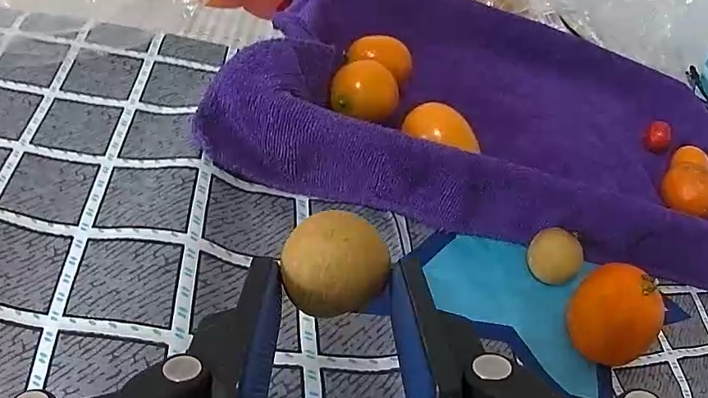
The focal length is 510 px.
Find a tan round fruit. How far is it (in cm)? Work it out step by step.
Position in the image: (333, 263)
Edge pixels: (279, 268), (392, 258)
Size in the image = √((392 − 279)² + (268 − 258)²) = 113 px
Real size ≈ 2.7 cm
Depth = focal length × real size ÷ size in the image = 510 × 2.7 ÷ 113 = 12.2 cm
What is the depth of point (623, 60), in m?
0.365
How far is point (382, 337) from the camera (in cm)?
16.3
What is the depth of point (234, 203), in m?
0.196
